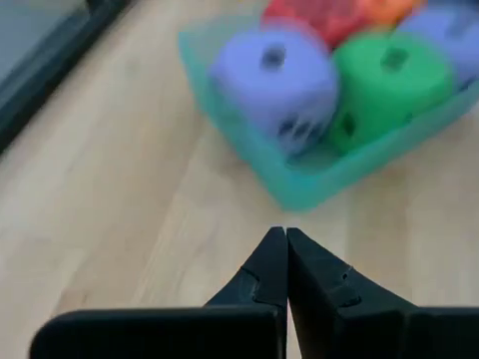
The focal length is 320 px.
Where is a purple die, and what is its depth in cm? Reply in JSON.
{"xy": [273, 73], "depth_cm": 22.0}
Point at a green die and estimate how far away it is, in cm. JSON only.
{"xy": [397, 81], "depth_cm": 22.7}
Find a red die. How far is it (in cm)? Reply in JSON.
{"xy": [335, 18], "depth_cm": 26.9}
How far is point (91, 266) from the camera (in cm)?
22.5
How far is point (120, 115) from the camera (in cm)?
30.5
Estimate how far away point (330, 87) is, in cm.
22.7
